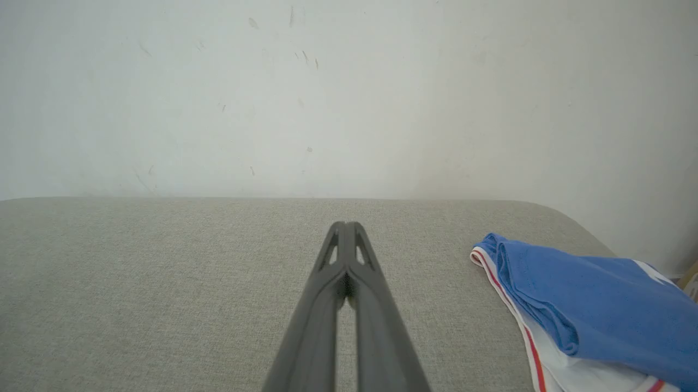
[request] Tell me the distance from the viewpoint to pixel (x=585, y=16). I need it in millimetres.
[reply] approx. 381mm
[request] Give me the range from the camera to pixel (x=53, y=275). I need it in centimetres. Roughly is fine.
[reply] approx. 28cm
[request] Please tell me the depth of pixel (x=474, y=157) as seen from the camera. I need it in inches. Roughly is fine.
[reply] approx. 20in
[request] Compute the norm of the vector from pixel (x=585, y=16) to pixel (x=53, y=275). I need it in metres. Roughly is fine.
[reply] approx. 0.77m
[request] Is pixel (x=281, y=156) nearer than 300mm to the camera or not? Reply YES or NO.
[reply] NO
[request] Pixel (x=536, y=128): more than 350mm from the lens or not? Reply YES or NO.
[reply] YES
